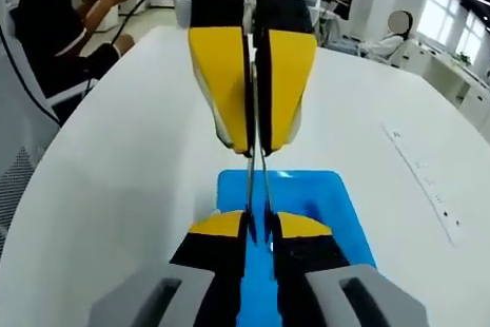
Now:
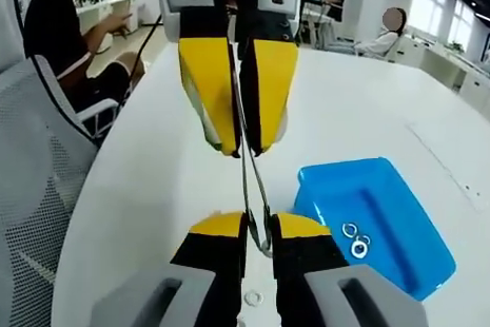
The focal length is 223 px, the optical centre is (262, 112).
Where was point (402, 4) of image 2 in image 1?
[410, 8]
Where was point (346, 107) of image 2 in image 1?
[321, 107]
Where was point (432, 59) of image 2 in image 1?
[437, 68]
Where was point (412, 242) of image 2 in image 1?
hidden
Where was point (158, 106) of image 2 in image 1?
[124, 89]
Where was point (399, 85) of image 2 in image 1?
[391, 90]
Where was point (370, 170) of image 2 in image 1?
[317, 183]
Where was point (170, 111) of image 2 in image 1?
[133, 95]
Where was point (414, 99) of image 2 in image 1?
[405, 106]
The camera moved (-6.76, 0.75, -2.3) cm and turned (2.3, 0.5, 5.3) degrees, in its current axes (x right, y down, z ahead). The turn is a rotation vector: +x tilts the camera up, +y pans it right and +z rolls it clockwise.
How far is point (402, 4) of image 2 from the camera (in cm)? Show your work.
In image 1: (410, 8)
Lens distortion: too large to triangulate
Estimated depth ≈ 324.2 cm
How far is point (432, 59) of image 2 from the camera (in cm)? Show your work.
In image 1: (437, 68)
Lens distortion: too large to triangulate
Estimated depth ≈ 222.6 cm
